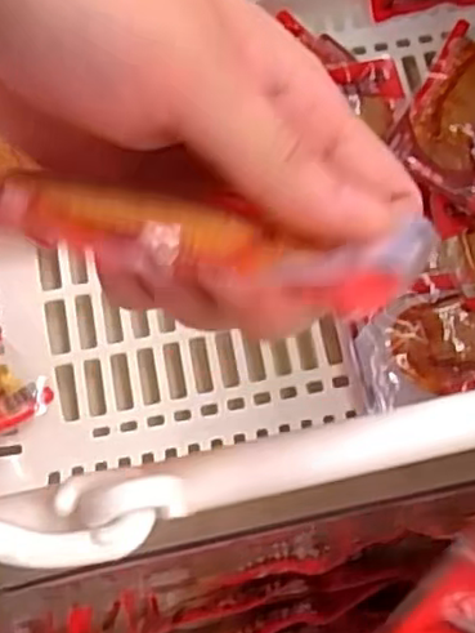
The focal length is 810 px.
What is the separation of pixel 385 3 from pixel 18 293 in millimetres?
254

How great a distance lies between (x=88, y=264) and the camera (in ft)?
1.394

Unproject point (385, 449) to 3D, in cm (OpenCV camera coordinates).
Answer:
(3.3, 2.9, 17.7)

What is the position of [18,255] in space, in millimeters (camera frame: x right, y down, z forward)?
(-112, -32, 430)

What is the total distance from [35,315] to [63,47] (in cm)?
28.3

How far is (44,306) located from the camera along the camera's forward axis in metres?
0.427

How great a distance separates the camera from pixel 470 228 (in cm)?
39.9

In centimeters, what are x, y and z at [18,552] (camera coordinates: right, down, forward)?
(-4.3, 4.7, 16.7)

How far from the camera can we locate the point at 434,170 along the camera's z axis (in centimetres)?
40.3

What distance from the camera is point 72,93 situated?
0.534 ft

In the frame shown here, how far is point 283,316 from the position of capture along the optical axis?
179 mm

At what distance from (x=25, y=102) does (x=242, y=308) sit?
0.208ft

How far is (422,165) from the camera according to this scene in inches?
15.84

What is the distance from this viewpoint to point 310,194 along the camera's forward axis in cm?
16.2

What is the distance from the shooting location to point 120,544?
0.166 meters

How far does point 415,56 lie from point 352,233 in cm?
32.1

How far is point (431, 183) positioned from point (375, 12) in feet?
0.374
